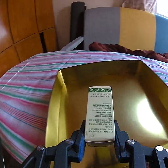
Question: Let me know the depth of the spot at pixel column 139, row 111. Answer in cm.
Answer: approximately 19.2 cm

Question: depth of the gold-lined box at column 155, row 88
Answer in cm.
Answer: approximately 22.0 cm

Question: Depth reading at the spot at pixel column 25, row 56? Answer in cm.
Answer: approximately 80.4 cm

